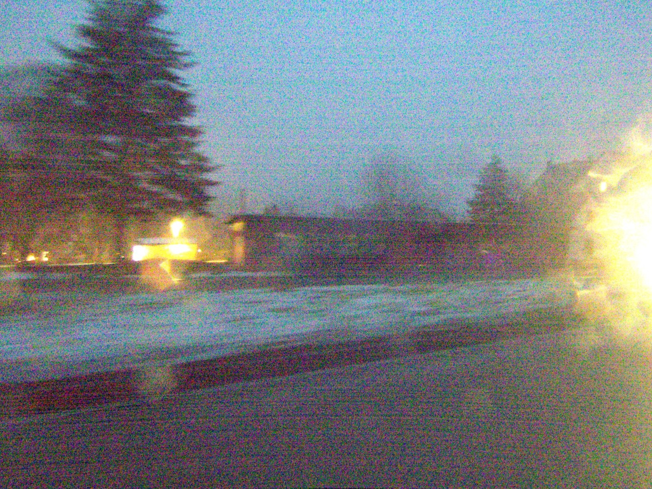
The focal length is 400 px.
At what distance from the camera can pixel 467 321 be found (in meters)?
7.01

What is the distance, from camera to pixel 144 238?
51034 millimetres

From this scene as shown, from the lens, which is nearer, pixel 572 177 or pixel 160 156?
pixel 160 156

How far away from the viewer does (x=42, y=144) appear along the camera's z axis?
2721 centimetres

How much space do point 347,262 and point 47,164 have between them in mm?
21547

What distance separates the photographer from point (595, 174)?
53807 mm

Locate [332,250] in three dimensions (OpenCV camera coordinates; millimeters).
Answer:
(555, 489, 33743)

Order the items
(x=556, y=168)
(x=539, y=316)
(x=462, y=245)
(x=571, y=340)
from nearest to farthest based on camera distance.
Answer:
(x=571, y=340) < (x=539, y=316) < (x=462, y=245) < (x=556, y=168)

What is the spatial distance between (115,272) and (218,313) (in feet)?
59.9

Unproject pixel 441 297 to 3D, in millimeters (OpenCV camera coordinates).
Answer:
(3462, 1526, 11812)

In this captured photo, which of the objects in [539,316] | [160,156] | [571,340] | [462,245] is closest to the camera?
[571,340]

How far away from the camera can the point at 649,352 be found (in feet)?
18.8

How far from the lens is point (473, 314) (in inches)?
319

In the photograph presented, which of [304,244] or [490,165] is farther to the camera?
[490,165]

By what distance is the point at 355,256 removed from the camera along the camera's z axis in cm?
4239

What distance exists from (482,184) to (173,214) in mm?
52902

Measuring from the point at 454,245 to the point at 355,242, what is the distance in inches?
407

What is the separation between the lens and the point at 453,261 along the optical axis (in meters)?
38.2

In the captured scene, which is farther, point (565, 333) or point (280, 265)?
point (280, 265)

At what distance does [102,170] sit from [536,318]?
26411mm

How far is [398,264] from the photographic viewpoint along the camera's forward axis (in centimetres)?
3530

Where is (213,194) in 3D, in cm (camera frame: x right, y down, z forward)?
(-834, -356, 3038)

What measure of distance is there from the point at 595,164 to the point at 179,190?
177 ft
